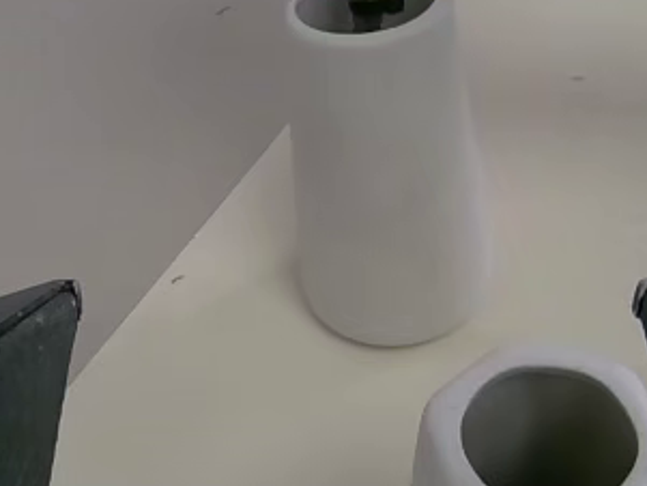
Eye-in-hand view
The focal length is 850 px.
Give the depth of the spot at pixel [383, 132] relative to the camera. 0.273 m
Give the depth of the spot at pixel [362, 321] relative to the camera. 0.330 m
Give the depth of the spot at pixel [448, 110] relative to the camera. 0.274 m
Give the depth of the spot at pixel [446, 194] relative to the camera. 0.296 m
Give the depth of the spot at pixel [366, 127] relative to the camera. 0.273 m
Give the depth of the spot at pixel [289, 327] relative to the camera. 0.359 m
